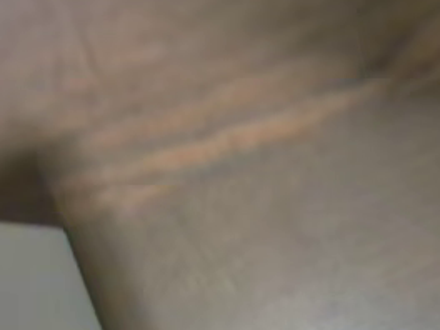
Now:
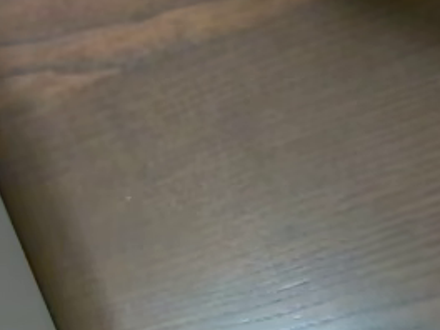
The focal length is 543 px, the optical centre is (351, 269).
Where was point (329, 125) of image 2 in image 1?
[363, 213]
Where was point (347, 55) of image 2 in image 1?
[376, 153]
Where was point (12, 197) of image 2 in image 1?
[96, 291]
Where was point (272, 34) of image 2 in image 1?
[311, 140]
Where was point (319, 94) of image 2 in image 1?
[353, 187]
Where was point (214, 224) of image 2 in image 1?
[267, 304]
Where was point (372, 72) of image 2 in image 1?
[398, 165]
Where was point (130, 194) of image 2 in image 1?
[195, 282]
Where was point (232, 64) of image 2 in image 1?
[278, 167]
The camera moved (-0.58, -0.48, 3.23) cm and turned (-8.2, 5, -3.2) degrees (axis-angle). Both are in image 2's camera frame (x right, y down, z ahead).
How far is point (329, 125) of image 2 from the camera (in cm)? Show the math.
Match in image 1: (363, 213)
Lens distortion: small
Corrected for the turn = (363, 213) rotated by (8.2, -5, 3.2) degrees = (321, 132)
Disparity in x = 321 - 329 = -8 px, too small to triangulate
Depth by eye: about 28.0 cm
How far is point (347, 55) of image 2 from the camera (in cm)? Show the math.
Match in image 1: (376, 153)
Lens distortion: small
Corrected for the turn = (376, 153) rotated by (8.2, -5, 3.2) degrees = (338, 69)
Disparity in y = 69 - 55 = 14 px
Pixels from centre = 69 - 269 = -200 px
Depth = (focal length * move down - pixels from centre * move ahead) / disparity = (543 * (-0.48) - (-200) * 3.23) / 14 = (-260.64 - (-646)) / 14 = 385.36 / 14 = 27.5 cm
